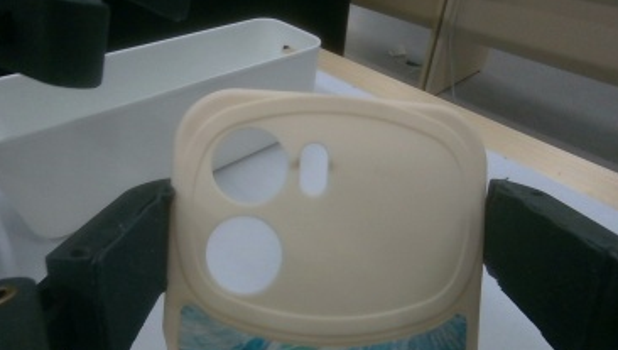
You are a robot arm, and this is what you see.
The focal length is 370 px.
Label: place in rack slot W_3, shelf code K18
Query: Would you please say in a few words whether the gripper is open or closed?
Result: Closed on an object
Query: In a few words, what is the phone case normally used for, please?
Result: Protecting a phone
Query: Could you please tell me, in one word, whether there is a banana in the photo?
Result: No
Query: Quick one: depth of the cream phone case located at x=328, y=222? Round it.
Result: around 8 centimeters
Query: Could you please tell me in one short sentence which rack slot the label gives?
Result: The label gives rack slot W_3.
